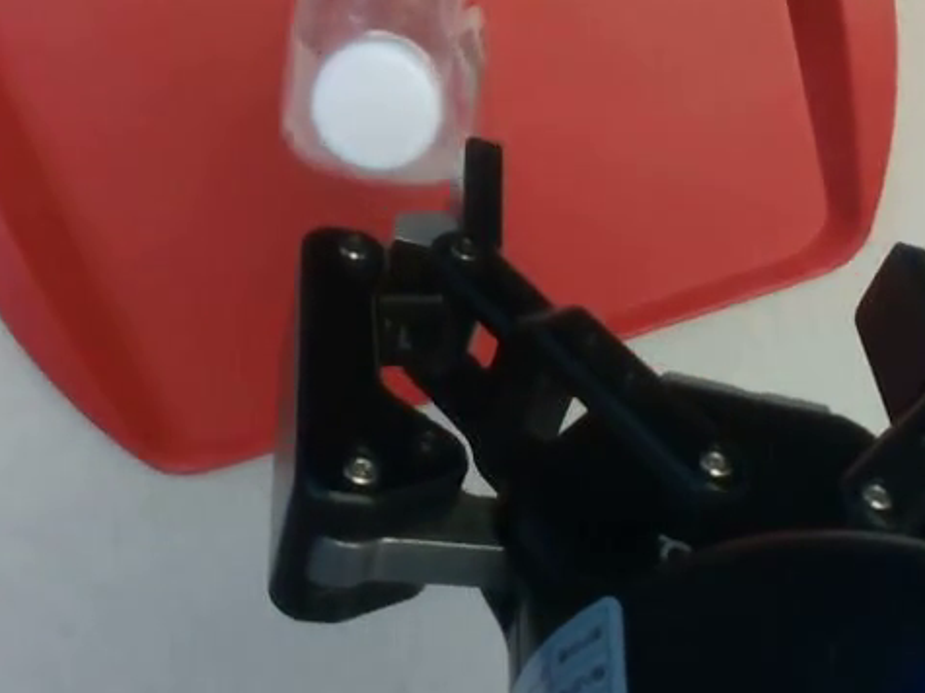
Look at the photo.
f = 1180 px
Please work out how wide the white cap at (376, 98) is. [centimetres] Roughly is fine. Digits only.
3
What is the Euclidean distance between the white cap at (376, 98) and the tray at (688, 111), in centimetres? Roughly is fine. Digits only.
26
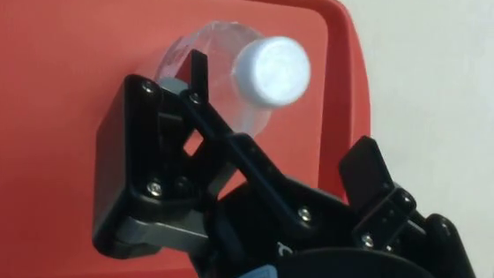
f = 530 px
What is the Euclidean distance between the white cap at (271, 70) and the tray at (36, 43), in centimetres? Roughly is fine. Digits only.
25
